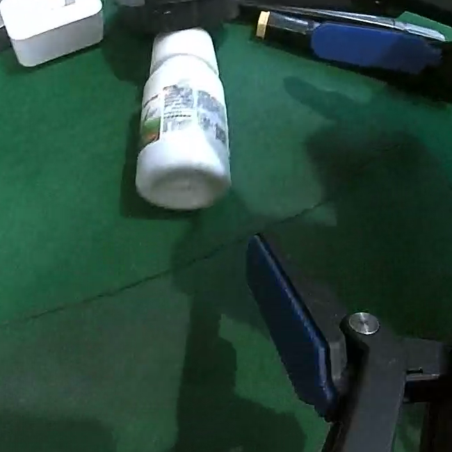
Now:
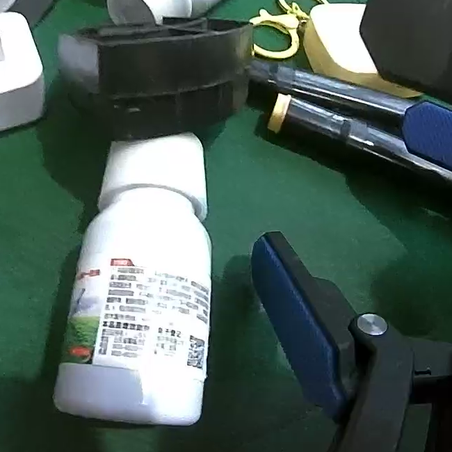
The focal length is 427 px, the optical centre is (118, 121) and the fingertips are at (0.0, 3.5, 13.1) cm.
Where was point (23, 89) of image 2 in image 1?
[92, 17]
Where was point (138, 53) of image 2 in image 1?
out of view
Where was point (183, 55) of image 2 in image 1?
out of view
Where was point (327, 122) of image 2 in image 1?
[296, 26]
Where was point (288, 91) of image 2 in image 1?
[268, 9]
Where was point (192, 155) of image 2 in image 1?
[206, 41]
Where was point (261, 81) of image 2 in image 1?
[247, 6]
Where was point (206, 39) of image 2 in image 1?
out of view
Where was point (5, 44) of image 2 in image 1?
out of view
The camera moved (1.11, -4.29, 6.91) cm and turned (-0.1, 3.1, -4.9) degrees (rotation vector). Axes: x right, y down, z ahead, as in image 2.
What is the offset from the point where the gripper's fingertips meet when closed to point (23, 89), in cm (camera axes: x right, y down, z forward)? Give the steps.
Same point in image 1: (92, 17)
Lens distortion: small
With the camera's turn undone = (92, 17) rotated by (0.1, -3.1, 4.9) degrees = (78, 13)
Parallax in y = 13 − 89 = -76 px
Pixels from centre = 13 − 121 = -108 px
Depth = (focal length × move down − pixels from centre × move ahead) ÷ parallax = (427 × (-4.29) − (-108) × 6.91) ÷ (-76) = (-1831.83 − (-746.28)) ÷ (-76) = -1085.55 ÷ (-76) = 14.3 cm
Right of the camera = (x − centre x) × depth ÷ focal length = (23 − 118) × 14.3 ÷ 427 = -3.2 cm
Down from the camera = (y − centre y) × depth ÷ focal length = (89 − 121) × 14.3 ÷ 427 = -1.1 cm
From the fingertips = (right, down, depth) − fingertips = (-3.2, -1.1, 14.3) − (0.0, 3.5, 13.1) = (-3.2, -4.6, 1.2) cm
Between the fingers? no
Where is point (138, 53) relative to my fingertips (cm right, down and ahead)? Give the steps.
Same point in image 1: out of view, so can't triangulate
Estimated depth ≈ 11.1 cm
Right of the camera = (x − centre x) × depth ÷ focal length = (138 − 118) × 11.1 ÷ 427 = 0.5 cm
Down from the camera = (y − centre y) × depth ÷ focal length = (53 − 121) × 11.1 ÷ 427 = -1.8 cm
From the fingertips = (right, down, depth) − fingertips = (0.5, -1.8, 11.1) − (0.0, 3.5, 13.1) = (0.5, -5.3, -2.0) cm
Between the fingers? no
